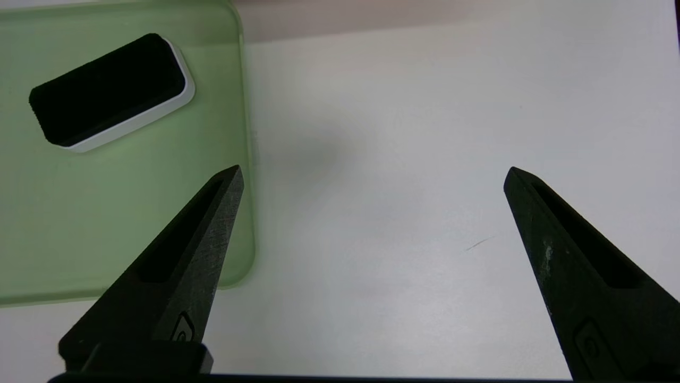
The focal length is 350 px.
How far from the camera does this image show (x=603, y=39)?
0.321 meters

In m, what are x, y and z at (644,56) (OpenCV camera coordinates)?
(0.282, -0.128, 0.320)

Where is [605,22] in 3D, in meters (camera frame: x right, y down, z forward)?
(0.248, -0.162, 0.322)

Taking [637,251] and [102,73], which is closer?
[102,73]

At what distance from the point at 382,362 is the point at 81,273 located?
0.946 feet

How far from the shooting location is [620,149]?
31.6 centimetres

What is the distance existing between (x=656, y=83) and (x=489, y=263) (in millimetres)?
230

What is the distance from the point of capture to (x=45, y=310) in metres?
0.315

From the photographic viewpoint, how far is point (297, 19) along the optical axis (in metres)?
0.326

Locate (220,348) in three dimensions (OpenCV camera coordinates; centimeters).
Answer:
(-11.2, 14.1, 31.2)

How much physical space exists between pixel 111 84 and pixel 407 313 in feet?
1.066

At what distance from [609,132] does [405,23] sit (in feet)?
0.709

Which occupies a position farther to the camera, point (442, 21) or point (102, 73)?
point (442, 21)

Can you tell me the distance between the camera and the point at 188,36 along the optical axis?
0.324 meters

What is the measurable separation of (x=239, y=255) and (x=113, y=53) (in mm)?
204

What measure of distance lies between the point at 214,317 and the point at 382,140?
22.3cm

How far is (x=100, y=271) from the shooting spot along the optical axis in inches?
12.38

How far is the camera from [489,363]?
1.011 feet

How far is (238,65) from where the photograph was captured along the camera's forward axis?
0.322 metres

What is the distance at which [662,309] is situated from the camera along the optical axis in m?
0.064
